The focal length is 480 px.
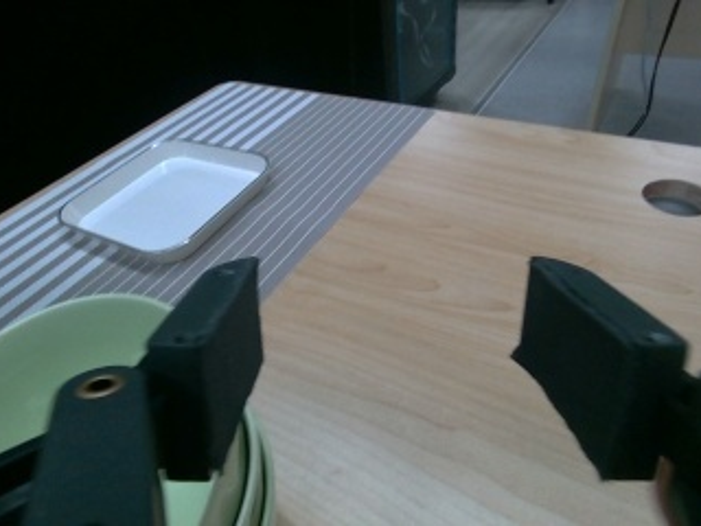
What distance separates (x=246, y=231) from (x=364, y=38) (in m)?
1.202

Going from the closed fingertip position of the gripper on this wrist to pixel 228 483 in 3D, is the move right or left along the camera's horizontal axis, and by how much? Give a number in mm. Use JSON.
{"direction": "left", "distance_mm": 48}

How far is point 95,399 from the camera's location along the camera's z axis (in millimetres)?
64

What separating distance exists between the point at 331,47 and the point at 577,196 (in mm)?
1209

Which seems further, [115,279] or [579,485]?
[115,279]

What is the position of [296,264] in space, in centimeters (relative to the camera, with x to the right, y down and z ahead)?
(-4.0, 0.1, 35.8)

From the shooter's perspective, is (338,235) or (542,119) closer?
(338,235)

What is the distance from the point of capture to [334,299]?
0.327m

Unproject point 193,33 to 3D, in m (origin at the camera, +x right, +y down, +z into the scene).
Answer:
(-0.430, -0.628, 1.302)

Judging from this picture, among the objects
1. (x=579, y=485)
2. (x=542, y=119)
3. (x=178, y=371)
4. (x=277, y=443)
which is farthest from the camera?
(x=542, y=119)

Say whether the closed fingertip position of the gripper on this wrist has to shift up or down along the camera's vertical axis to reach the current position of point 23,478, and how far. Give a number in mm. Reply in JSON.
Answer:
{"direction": "down", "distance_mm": 21}

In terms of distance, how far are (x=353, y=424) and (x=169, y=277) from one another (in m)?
0.191

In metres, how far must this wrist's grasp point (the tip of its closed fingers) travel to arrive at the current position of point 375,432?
0.161

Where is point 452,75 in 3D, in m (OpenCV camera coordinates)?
(0.429, -0.788, 1.996)

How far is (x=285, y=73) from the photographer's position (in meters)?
1.524

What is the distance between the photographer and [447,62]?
76.74 inches

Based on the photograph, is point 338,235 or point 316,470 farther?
point 338,235

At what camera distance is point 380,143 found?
47.9 centimetres

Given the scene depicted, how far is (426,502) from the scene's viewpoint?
22.2cm

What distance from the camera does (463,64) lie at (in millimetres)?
2268

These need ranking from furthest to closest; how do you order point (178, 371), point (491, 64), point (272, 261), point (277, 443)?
point (491, 64) → point (272, 261) → point (277, 443) → point (178, 371)

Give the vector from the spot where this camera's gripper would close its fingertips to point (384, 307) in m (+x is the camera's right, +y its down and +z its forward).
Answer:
(0.013, 0.021, 0.203)

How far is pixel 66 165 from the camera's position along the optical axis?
41.18 inches

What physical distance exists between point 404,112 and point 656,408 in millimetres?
491

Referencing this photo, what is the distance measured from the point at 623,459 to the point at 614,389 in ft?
0.036

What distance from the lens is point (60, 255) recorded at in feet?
1.310

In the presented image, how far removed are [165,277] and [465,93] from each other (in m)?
1.941
